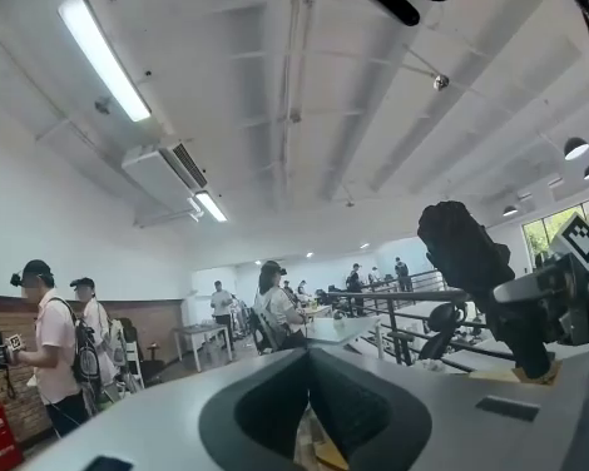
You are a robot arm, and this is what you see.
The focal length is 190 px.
In this image, the depth of pixel (367, 189) is roughly 4.8 metres.
Between pixel (194, 327) and pixel (471, 172), the greater distance from the camera belongs to pixel (471, 172).
Between pixel (157, 122) and pixel (151, 267), the object deeper in the scene is pixel (151, 267).
As the crow flies, pixel (151, 267) to pixel (392, 186) is 6.0 metres.
